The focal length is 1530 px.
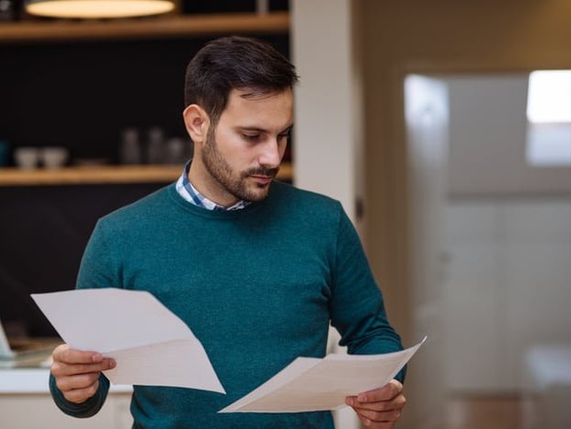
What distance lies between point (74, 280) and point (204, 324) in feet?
11.7

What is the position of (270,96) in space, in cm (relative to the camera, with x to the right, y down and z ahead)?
(-3, -21, 267)

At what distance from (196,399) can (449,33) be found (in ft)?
18.5

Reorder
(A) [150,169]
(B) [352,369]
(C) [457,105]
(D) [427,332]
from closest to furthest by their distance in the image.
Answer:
(B) [352,369] < (A) [150,169] < (D) [427,332] < (C) [457,105]

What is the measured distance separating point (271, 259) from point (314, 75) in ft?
9.09

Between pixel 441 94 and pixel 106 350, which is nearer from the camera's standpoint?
pixel 106 350

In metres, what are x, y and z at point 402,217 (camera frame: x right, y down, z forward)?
(0.64, 0.02, 8.37)

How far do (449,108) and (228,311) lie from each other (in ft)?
28.2

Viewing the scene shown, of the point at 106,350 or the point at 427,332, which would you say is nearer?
the point at 106,350

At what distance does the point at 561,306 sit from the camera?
1106 cm

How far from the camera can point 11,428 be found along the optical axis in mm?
4819

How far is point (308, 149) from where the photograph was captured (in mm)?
5478

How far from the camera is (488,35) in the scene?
804 centimetres

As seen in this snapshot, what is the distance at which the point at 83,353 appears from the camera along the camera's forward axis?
8.04ft

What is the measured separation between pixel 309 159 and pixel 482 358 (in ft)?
19.9

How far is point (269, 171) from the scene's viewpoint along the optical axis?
8.79ft

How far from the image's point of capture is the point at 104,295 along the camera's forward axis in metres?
2.32

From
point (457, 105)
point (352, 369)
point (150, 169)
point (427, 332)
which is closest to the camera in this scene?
point (352, 369)

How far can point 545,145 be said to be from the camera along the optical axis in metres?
11.2

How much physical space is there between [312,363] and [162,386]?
404 millimetres

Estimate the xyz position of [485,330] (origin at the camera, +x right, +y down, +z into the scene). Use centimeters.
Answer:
(147, 85, 1120)

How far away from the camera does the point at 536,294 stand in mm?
11080

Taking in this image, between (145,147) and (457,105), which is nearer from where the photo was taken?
(145,147)
